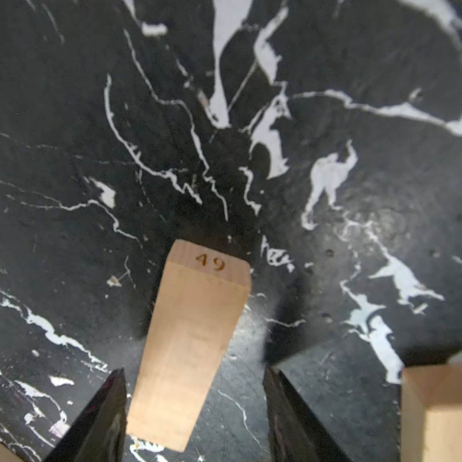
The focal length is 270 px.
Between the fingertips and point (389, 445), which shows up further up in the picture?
the fingertips
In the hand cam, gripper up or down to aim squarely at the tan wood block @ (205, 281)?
up
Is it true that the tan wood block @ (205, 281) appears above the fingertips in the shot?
yes
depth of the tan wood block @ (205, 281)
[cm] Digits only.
7.5
